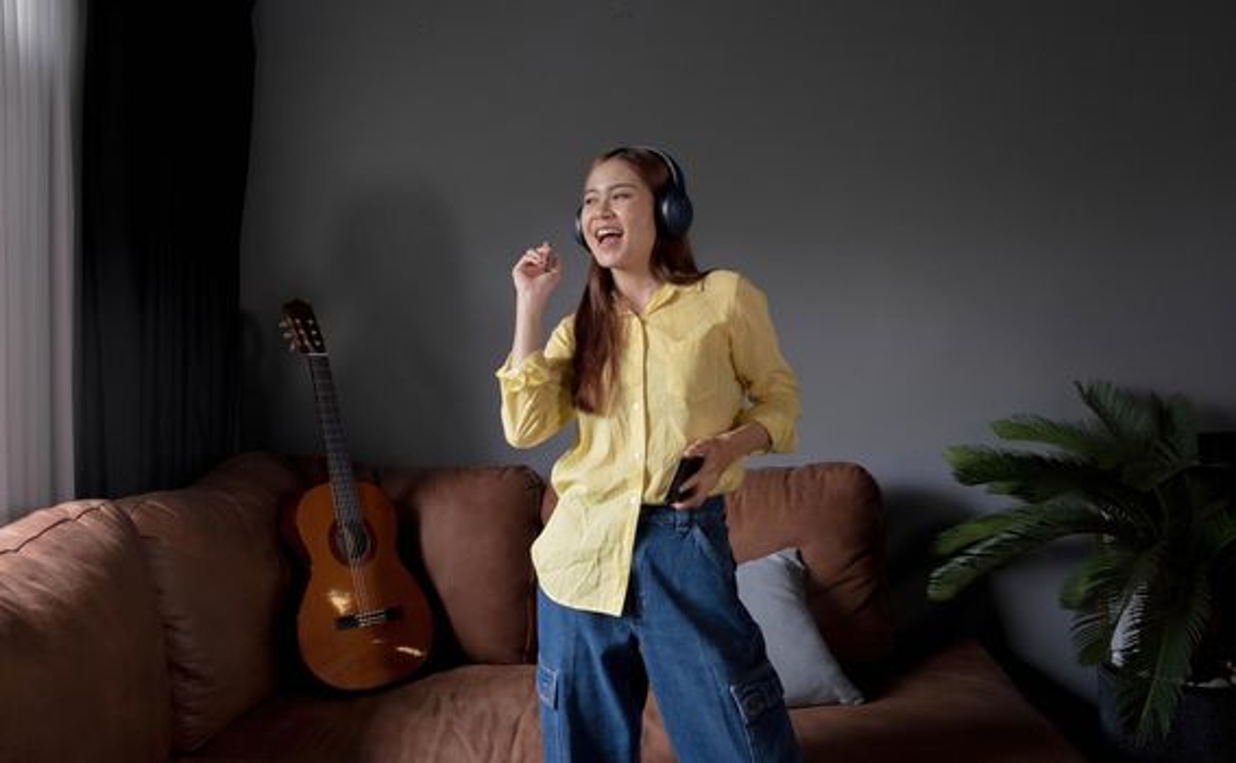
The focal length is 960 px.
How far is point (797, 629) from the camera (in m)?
1.99
